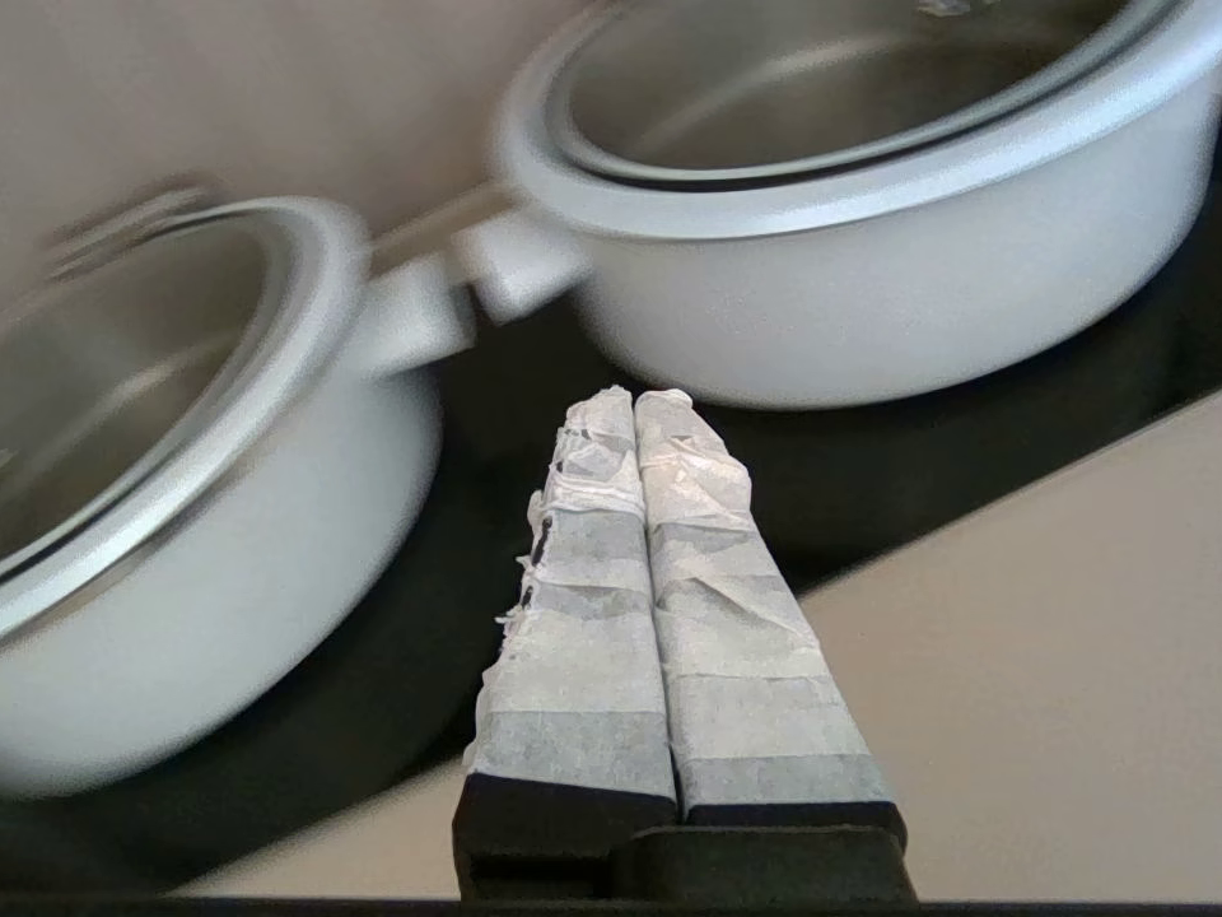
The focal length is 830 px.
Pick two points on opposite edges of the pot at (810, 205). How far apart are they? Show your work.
Actual size ≈ 30.1 cm
Opposite edges: (519, 205), (1200, 205)
Size in pixels = 1200 - 519 = 681 px
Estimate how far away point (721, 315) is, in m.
0.343
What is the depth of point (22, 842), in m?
0.369
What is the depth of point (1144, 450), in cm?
32.0
